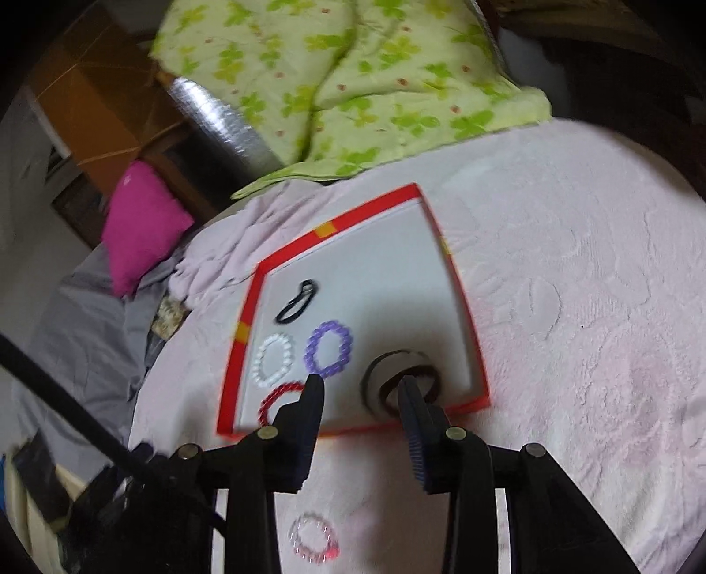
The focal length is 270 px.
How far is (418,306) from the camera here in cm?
23.5

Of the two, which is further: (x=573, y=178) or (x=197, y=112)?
(x=197, y=112)

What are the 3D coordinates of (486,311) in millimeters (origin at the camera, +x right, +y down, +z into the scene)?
(105, 0, 205)

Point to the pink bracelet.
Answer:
(313,543)

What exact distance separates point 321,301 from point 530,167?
338 millimetres

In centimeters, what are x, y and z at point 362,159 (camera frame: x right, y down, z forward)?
(1.0, -32.5, 51.7)

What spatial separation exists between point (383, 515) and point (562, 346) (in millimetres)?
177

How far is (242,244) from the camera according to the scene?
19.35 inches

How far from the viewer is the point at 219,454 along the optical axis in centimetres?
6.7

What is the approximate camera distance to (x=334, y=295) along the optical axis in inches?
11.76

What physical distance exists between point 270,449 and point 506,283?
0.218 m

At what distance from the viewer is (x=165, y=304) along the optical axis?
59.4 centimetres

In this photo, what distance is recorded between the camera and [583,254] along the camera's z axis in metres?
0.181

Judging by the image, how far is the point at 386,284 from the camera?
0.268m

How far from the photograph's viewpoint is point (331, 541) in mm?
152

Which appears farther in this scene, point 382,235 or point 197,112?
point 197,112

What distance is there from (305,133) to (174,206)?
17.50 inches

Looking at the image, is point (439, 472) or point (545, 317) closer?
point (439, 472)
